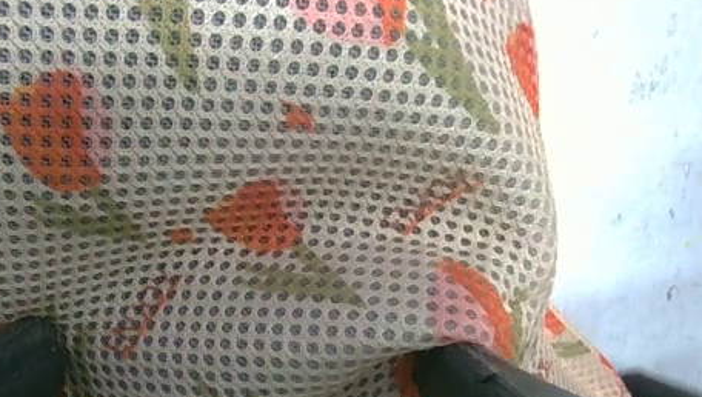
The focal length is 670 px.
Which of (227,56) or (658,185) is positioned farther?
(658,185)

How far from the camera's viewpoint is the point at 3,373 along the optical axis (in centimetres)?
10.3

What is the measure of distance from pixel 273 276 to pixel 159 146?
0.031m

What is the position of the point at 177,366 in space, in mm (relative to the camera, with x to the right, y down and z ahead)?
(-32, 31, 117)

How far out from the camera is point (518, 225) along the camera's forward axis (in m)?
0.137

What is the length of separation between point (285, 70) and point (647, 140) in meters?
0.179

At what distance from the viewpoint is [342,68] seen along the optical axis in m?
0.116

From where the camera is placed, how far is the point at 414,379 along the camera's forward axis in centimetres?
13.8

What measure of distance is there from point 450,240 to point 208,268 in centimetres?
4.6

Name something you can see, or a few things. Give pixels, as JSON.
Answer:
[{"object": "bulging mesh", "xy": [114, 110]}]

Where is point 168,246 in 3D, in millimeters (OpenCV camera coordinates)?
(-33, 9, 118)

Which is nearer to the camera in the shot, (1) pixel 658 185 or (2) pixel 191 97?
(2) pixel 191 97

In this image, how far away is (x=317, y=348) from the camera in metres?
0.119

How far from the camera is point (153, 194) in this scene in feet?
0.373

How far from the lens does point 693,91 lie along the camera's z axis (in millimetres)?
261

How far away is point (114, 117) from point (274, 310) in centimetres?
4.3

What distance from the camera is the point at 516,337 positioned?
0.447 ft

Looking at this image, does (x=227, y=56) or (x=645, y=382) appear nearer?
(x=227, y=56)
